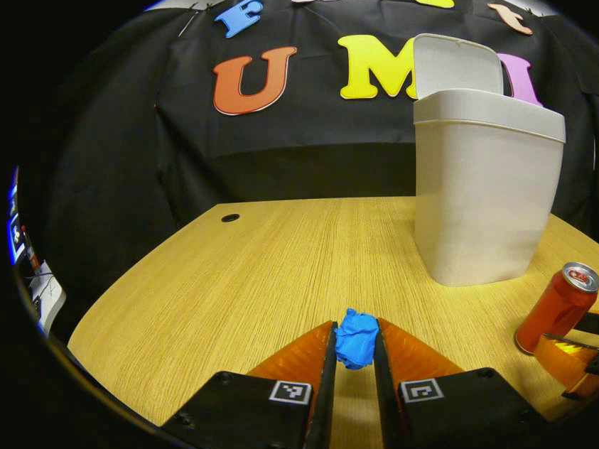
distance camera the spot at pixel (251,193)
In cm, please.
around 69.5 centimetres
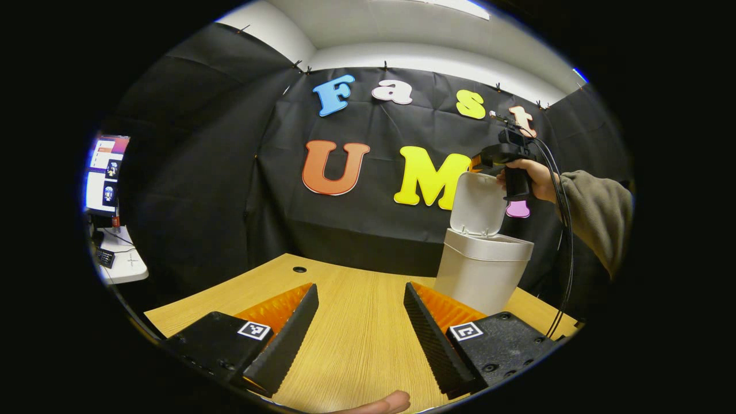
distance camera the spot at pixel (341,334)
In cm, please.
around 28.2 centimetres
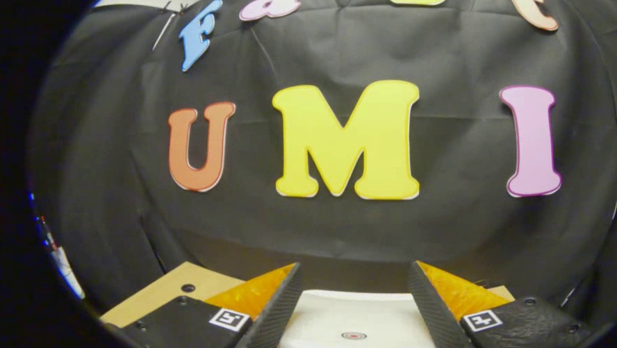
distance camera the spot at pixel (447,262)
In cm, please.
around 42.4 centimetres
